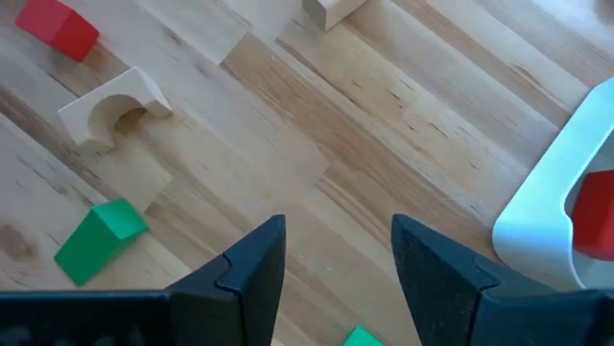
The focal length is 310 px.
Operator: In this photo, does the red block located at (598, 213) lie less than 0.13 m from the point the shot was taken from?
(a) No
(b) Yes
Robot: (a)
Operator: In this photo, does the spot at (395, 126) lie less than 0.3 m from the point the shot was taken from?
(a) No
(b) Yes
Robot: (b)
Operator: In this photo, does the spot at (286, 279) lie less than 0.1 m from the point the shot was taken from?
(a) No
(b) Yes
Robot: (a)
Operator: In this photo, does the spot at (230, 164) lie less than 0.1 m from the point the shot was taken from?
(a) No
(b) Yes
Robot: (a)
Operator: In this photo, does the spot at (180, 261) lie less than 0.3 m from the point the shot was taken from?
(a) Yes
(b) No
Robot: (a)
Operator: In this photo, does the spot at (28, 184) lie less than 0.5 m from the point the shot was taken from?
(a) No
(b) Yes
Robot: (b)
